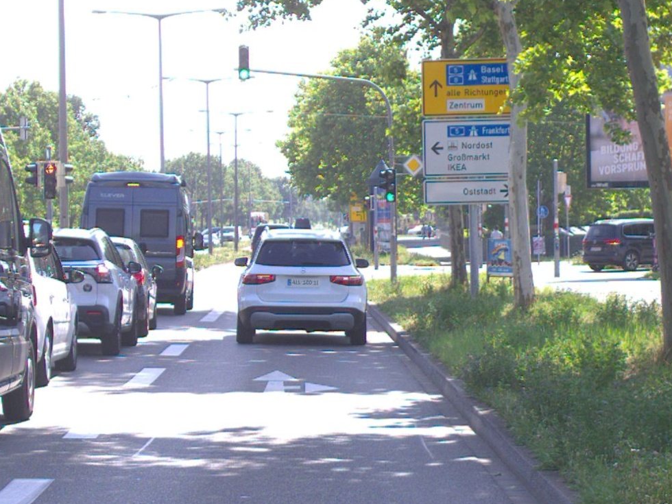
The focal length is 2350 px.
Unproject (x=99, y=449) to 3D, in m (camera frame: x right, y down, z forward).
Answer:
(-1.66, 1.38, 16.49)

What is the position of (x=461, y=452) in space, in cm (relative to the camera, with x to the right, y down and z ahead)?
(89, 141, 1663)

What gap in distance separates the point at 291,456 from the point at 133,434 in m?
1.96

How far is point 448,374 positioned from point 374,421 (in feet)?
21.2

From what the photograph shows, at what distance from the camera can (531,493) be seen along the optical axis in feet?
46.1

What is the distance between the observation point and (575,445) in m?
13.6

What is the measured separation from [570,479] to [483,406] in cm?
604

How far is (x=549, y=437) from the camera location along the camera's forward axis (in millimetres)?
15211

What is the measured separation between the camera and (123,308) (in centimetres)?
2874

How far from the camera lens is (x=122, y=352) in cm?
2910

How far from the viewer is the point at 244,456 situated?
16214 mm

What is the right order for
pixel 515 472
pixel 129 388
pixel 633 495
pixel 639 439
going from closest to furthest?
pixel 633 495
pixel 639 439
pixel 515 472
pixel 129 388

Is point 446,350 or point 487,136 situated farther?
point 487,136

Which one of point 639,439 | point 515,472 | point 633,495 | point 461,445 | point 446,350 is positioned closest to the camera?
point 633,495

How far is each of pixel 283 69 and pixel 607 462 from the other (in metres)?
44.0

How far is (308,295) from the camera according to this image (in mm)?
32041

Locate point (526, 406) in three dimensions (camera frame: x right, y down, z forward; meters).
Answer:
(1.45, 1.18, 17.93)

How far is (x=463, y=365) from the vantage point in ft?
80.4

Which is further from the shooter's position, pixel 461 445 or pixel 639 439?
pixel 461 445

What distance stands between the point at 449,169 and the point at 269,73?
9466 millimetres

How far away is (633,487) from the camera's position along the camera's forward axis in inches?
467

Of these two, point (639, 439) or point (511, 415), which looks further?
point (511, 415)

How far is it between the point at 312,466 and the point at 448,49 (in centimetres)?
3726
